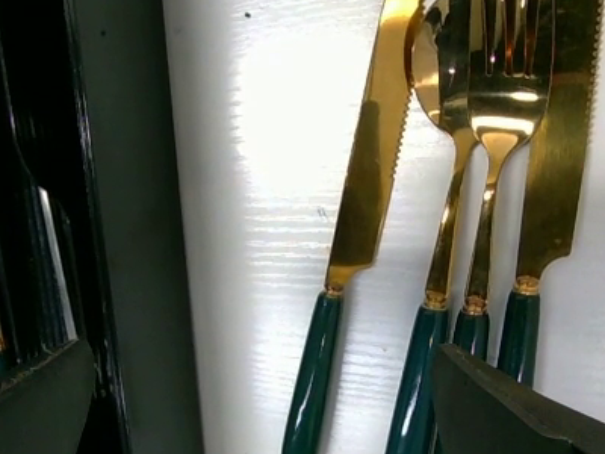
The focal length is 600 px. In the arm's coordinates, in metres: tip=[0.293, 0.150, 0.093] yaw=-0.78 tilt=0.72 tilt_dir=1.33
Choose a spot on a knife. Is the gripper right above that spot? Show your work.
Knife: at (560, 143)
Where the gripper would land: (354, 280)
Error right in the picture ≈ 0.063 m
Error up in the picture ≈ 0.050 m
Picture right, in the arm's axes = (cos(yaw), sin(yaw)) = (cos(-0.78), sin(-0.78)) = (0.711, -0.703)
Picture up, in the arm's axes = (-sin(yaw), cos(yaw)) = (0.703, 0.711)
Move = error right × picture right + error up × picture up = 0.063 × (0.711, -0.703) + 0.050 × (0.703, 0.711) = (0.080, -0.009) m
Goal = tip + move = (0.293, 0.150) + (0.080, -0.009) = (0.373, 0.141) m
Distance to move = √(0.080² + (-0.009)²) = 0.081 m
Lined up (within 0.02 m)? 0.081 ≥ 0.02, so no
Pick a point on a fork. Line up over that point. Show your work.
Fork: at (508, 64)
Where the gripper would land: (354, 280)
Error right in the picture ≈ 0.048 m
Error up in the picture ≈ 0.073 m
Picture right, in the arm's axes = (cos(yaw), sin(yaw)) = (cos(-0.78), sin(-0.78)) = (0.711, -0.703)
Picture up, in the arm's axes = (-sin(yaw), cos(yaw)) = (0.703, 0.711)
Move = error right × picture right + error up × picture up = 0.048 × (0.711, -0.703) + 0.073 × (0.703, 0.711) = (0.085, 0.018) m
Goal = tip + move = (0.293, 0.150) + (0.085, 0.018) = (0.378, 0.168) m
Distance to move = √(0.085² + 0.018²) = 0.087 m
Already lined up (within 0.02 m)? 0.087 ≥ 0.02, so no
